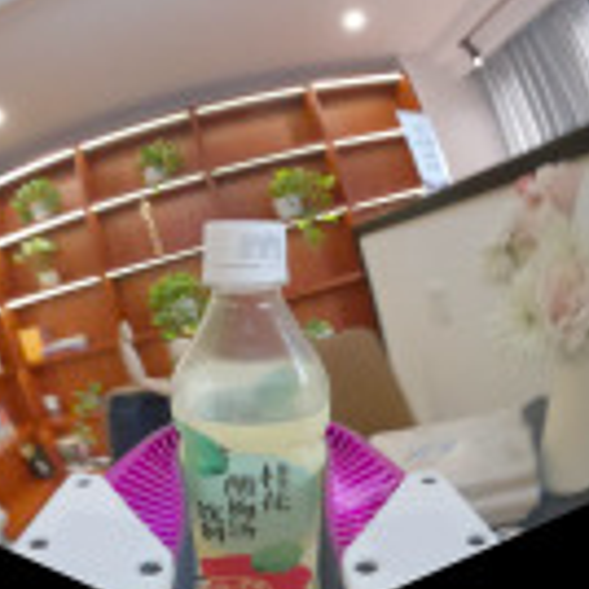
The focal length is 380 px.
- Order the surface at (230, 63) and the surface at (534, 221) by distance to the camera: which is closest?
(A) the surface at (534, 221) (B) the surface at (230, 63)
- (A) the surface at (534, 221)
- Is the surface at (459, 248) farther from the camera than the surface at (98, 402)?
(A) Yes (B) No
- (B) No
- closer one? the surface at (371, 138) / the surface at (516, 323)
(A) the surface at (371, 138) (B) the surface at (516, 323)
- (B) the surface at (516, 323)
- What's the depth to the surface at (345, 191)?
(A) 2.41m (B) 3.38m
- (A) 2.41m
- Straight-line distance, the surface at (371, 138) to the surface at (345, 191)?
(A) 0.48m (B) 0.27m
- (A) 0.48m
